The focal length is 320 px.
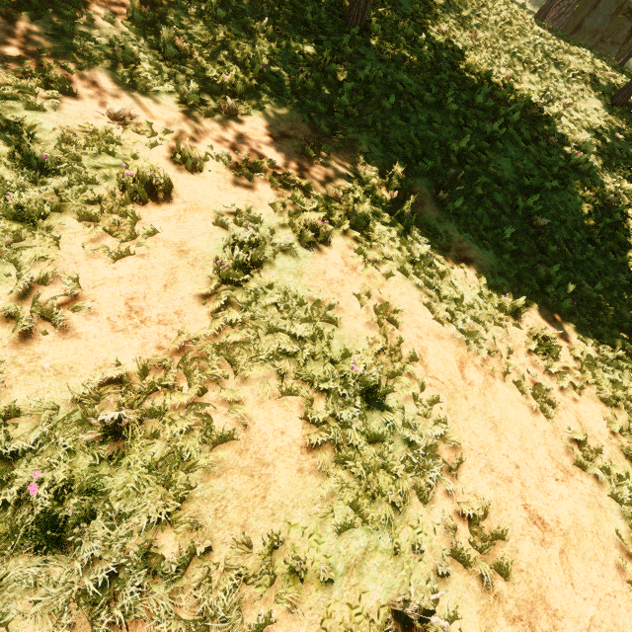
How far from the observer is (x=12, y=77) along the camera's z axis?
197 inches

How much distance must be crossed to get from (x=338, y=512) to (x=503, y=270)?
20.5 feet

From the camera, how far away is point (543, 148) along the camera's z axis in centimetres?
953

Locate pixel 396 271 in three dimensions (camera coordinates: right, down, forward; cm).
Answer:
(145, -81, 570)

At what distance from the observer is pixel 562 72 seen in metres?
12.1

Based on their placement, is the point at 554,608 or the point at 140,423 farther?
the point at 554,608

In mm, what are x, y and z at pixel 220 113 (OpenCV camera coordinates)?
(-2007, -4275, 6656)

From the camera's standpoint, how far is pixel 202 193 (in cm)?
505

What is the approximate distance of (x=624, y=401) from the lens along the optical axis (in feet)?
18.8

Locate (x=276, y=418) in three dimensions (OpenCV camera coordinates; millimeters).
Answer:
(-439, 1121, 3465)

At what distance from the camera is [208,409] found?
10.8ft

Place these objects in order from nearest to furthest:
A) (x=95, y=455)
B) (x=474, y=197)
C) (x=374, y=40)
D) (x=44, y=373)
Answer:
(x=95, y=455), (x=44, y=373), (x=474, y=197), (x=374, y=40)

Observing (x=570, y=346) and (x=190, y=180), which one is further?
(x=570, y=346)

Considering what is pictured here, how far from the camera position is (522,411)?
16.0 feet

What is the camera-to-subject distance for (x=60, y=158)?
178 inches

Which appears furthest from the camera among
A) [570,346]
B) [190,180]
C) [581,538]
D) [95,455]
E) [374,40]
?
[374,40]

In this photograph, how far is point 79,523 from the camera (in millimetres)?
2535

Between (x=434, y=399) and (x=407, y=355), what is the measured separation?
0.69 m

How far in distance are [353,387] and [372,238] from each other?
10.5 ft

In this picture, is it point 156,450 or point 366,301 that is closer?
point 156,450

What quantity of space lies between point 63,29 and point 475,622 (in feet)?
37.3

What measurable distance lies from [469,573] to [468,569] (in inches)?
2.5

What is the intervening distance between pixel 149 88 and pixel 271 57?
3.43 metres
